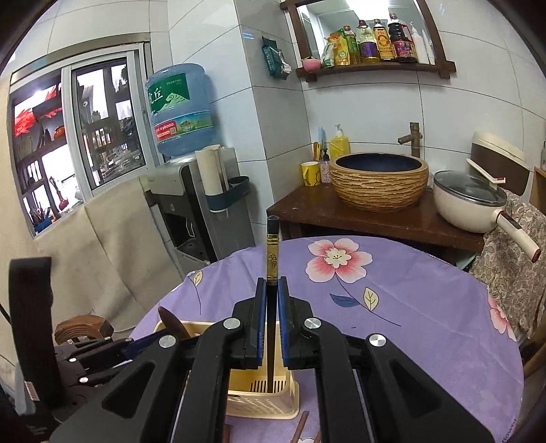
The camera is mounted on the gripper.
depth to the spot at (107, 257) - 72 cm.
lens-to-spot at (159, 145) distance - 72 cm.
the spot at (355, 262) / the spot at (254, 132) distance - 60 cm.
the spot at (159, 145) to the spot at (176, 129) dist - 13 cm.
depth to the spot at (254, 132) - 74 cm.
which farther the spot at (321, 112) or the spot at (355, 262) - The spot at (321, 112).
